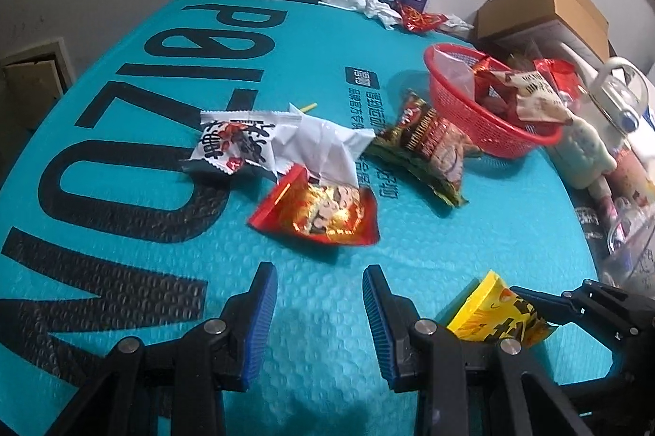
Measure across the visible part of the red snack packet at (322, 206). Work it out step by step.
Real size ≈ 6.9 cm
Opposite edges: (267, 195), (376, 217)
Apparent size = √((376 - 267)² + (217 - 195)²) = 111 px
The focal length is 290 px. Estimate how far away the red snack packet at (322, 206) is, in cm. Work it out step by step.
Depth = focal length × real size / apparent size = 290 × 6.9 / 111 = 18.0 cm
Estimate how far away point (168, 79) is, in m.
0.255
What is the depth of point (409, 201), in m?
0.217
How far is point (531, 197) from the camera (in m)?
0.247
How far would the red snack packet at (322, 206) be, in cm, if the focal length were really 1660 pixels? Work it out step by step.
Depth = focal length × real size / apparent size = 1660 × 6.9 / 111 = 103.2 cm
